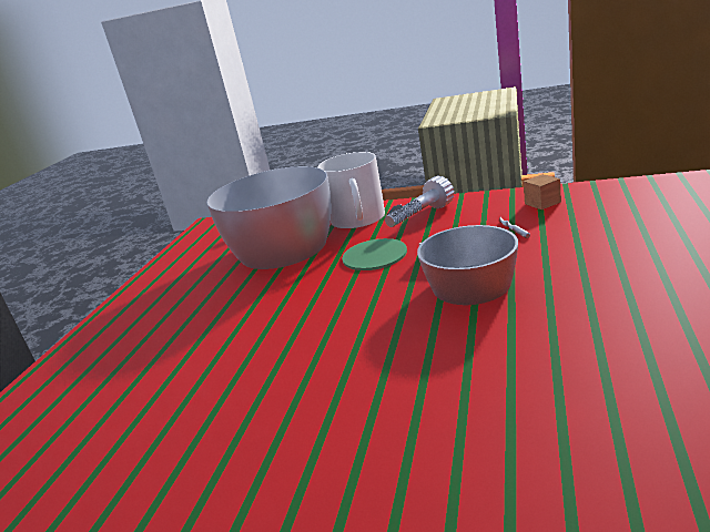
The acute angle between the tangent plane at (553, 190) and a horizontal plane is 90 deg.
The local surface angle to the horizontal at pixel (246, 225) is 86 deg.
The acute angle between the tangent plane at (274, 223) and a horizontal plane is 85 deg.
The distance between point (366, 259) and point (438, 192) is 0.191 m.
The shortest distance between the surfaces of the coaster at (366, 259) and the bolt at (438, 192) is 0.019 m.
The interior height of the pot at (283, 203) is 0.098 m.
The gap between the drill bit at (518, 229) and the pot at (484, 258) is 0.082 m.
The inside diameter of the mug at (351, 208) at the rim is 0.089 m.
